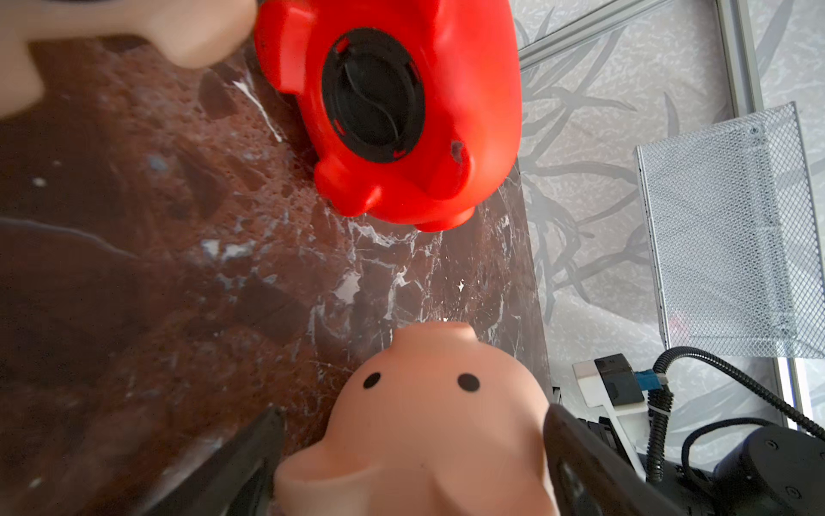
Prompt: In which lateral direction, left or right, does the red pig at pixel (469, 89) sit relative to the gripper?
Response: right

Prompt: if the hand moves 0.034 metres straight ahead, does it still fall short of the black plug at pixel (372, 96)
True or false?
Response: True

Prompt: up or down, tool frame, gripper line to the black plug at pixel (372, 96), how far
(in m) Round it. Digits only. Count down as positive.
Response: -0.09

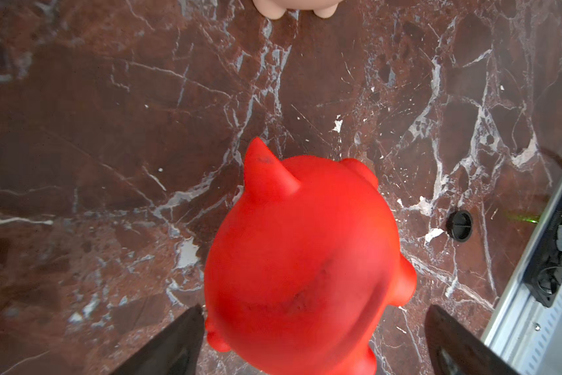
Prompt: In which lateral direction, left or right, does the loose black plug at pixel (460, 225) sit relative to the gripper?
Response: right

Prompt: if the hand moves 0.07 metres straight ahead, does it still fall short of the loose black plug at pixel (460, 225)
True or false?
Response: True

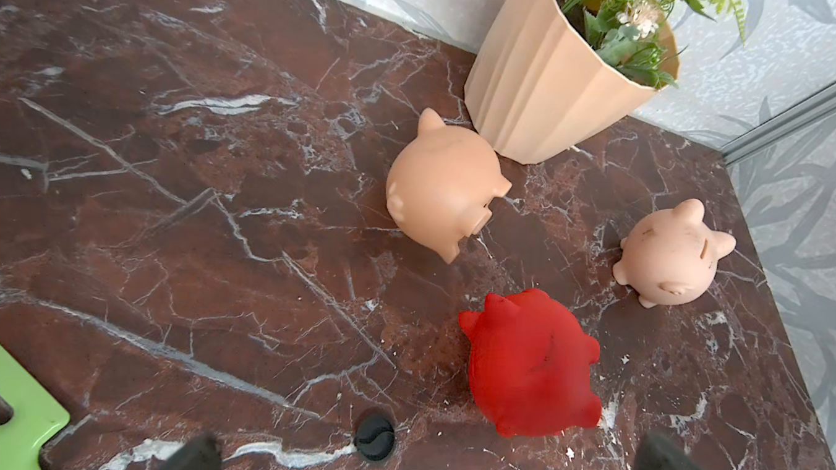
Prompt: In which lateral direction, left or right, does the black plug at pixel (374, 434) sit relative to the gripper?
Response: left

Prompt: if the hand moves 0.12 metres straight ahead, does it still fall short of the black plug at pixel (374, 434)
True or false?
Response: True

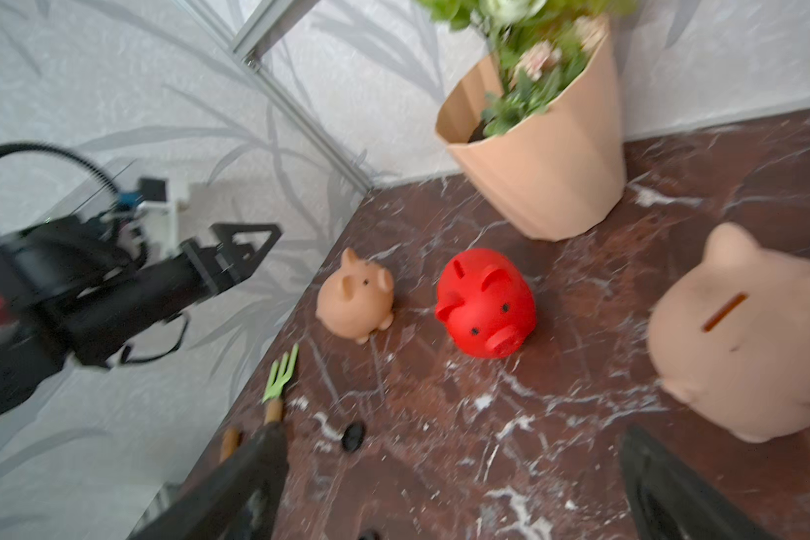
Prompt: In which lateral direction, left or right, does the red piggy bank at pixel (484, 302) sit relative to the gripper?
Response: right

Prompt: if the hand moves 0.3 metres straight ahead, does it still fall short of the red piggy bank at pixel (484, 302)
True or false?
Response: False

